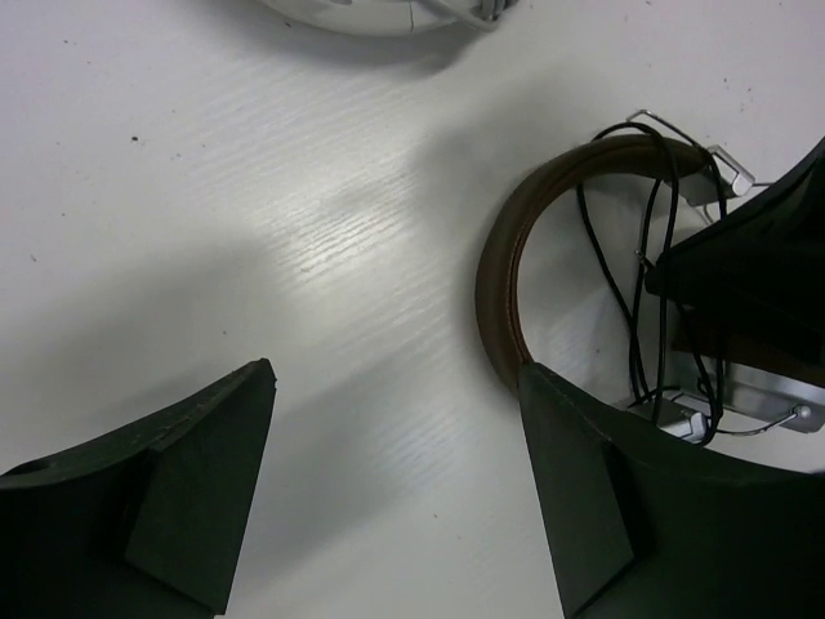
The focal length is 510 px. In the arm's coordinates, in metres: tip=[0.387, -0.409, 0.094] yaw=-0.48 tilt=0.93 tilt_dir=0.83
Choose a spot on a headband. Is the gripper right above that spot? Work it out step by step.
Headband: at (496, 276)
Spot straight below the gripper: (345, 355)
Error right in the picture: about 0.063 m
Error up in the picture: about 0.034 m
Picture right, in the arm's axes = (cos(yaw), sin(yaw)) = (cos(-0.48), sin(-0.48)) = (0.887, -0.462)
Picture up, in the arm's axes = (-sin(yaw), cos(yaw)) = (0.462, 0.887)
Move = error right * picture right + error up * picture up = 0.063 * (0.887, -0.462) + 0.034 * (0.462, 0.887) = (0.072, 0.001) m
Goal = tip + move = (0.387, -0.409) + (0.072, 0.001) = (0.459, -0.408) m
Length of the move = sqrt(0.072^2 + 0.001^2) = 0.072 m
Lined up (within 0.02 m)? 0.072 >= 0.02, so no
